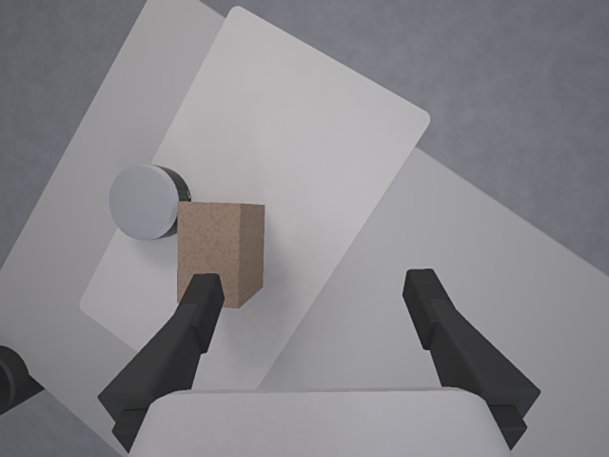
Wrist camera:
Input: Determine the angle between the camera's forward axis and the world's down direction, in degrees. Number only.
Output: 10
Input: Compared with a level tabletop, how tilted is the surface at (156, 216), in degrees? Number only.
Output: 0
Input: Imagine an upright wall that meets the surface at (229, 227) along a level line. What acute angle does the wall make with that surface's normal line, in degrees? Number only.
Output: 0
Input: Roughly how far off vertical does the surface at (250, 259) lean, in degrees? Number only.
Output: 0
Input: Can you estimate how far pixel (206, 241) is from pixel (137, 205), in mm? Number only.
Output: 114
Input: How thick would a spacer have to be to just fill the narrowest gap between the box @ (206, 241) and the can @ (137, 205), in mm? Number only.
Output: 27
